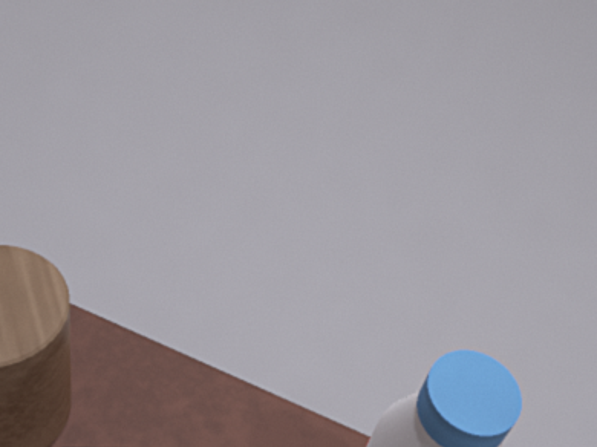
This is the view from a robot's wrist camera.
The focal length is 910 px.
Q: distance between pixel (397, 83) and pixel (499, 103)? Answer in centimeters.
~19.7 centimeters.
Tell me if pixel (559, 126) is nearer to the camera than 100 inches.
Yep.
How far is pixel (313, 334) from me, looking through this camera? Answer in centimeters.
~126.5 centimeters.
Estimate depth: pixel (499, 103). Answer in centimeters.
~168.5 centimeters.
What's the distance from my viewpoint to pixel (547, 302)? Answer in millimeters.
~1380 millimeters.
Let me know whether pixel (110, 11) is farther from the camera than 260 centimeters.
Nope.
